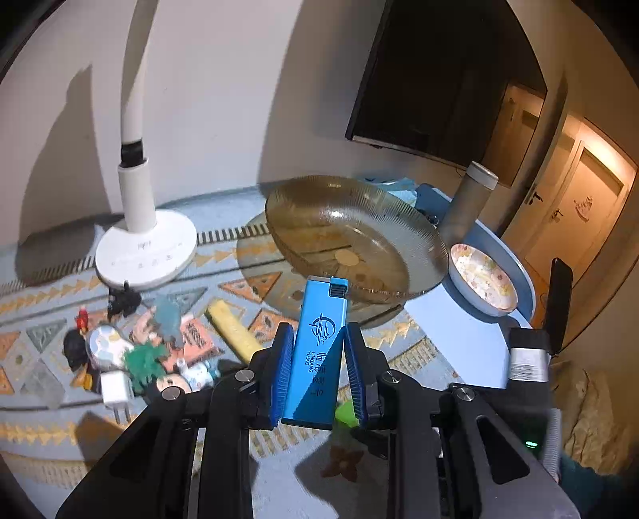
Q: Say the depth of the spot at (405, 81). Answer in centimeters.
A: 28.6
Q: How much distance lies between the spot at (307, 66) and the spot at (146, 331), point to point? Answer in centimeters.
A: 42.9
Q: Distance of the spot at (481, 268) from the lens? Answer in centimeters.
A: 45.9
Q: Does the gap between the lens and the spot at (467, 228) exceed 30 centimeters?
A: Yes.
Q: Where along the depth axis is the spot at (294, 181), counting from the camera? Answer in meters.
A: 0.362
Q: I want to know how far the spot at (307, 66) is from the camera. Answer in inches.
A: 11.7
